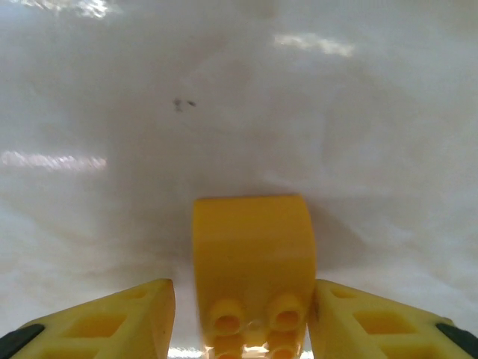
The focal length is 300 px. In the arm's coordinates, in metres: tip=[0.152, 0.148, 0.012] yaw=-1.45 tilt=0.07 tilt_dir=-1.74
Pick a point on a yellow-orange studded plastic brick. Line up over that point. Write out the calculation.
Yellow-orange studded plastic brick: pixel (255, 242)
Going straight down, the gripper lands at: (241, 293)
Gap right in the image ≈ 0.003 m
Gap up in the image ≈ 0.027 m
Image right, in the arm's axes = (cos(yaw), sin(yaw)) = (cos(-1.45), sin(-1.45)) = (0.121, -0.993)
Image up, in the arm's axes = (-sin(yaw), cos(yaw)) = (0.993, 0.121)
Move = gap right × image right + gap up × image up = 0.003 × (0.121, -0.993) + 0.027 × (0.993, 0.121) = (0.027, 0.000) m
New position = tip + move = (0.152, 0.148) + (0.027, 0.000) = (0.179, 0.148) m
Length of the move = √(0.027² + 0.000²) = 0.027 m
Lined up before moving (within 0.02 m)? 0.027 ≥ 0.02, so no
